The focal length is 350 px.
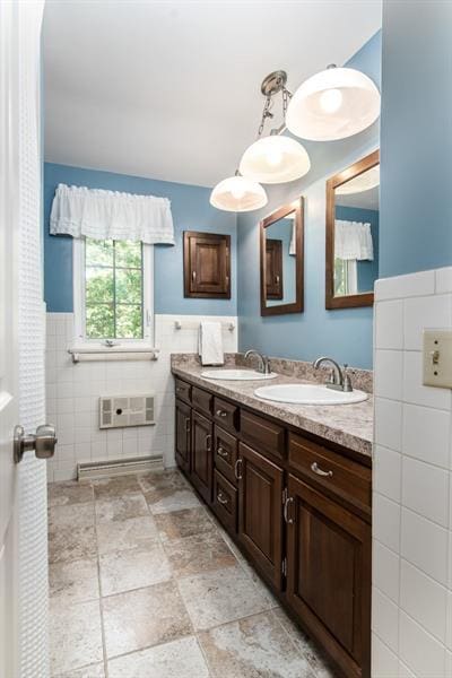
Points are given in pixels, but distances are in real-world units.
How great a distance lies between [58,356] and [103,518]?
124 cm

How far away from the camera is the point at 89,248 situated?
2787mm

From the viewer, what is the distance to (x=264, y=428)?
145cm

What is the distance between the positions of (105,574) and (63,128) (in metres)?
2.57

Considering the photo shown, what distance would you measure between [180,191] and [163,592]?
9.22 feet

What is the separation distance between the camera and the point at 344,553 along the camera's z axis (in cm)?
102

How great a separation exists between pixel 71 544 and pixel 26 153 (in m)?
1.93

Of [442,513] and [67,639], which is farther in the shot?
[67,639]

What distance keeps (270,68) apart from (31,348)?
1752mm

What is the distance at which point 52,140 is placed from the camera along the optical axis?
2355mm

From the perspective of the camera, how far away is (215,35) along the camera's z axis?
153 centimetres

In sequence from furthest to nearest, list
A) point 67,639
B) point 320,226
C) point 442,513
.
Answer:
point 320,226
point 67,639
point 442,513

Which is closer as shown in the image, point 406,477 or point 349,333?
point 406,477

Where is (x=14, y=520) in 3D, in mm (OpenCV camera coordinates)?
(-373, 319, 613)

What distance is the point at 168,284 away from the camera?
2.99 metres

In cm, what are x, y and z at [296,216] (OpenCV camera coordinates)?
(43, -75, 214)

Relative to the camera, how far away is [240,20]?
1460mm

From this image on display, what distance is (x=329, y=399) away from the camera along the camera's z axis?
151 centimetres

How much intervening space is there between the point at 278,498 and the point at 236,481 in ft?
1.43

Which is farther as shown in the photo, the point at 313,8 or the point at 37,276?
the point at 313,8

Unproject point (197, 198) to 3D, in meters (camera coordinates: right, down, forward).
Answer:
(-0.25, -1.23, 3.05)

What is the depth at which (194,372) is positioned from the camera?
8.34 ft

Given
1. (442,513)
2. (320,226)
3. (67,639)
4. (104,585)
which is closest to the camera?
(442,513)
